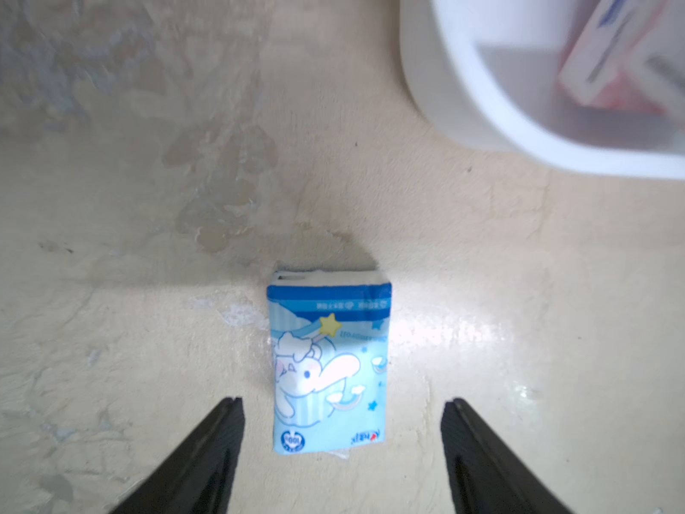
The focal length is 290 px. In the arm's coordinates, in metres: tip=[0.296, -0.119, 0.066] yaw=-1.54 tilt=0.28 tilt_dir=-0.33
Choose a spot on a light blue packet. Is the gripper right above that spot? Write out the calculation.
Light blue packet: pixel (330, 365)
Where the gripper would land: (340, 370)
Gap right in the picture: about -0.005 m
Gap up in the picture: about 0.002 m
Picture right, in the arm's axes = (cos(yaw), sin(yaw)) = (cos(-1.54), sin(-1.54)) = (0.031, -1.000)
Picture up, in the arm's axes = (-sin(yaw), cos(yaw)) = (1.000, 0.031)
Move = gap right * picture right + gap up * picture up = -0.005 * (0.031, -1.000) + 0.002 * (1.000, 0.031) = (0.002, 0.005) m
New position = tip + move = (0.296, -0.119) + (0.002, 0.005) = (0.298, -0.114) m
Distance to move = sqrt(0.002^2 + 0.005^2) = 0.005 m
Lined up (within 0.02 m)? 0.005 < 0.02, so yes
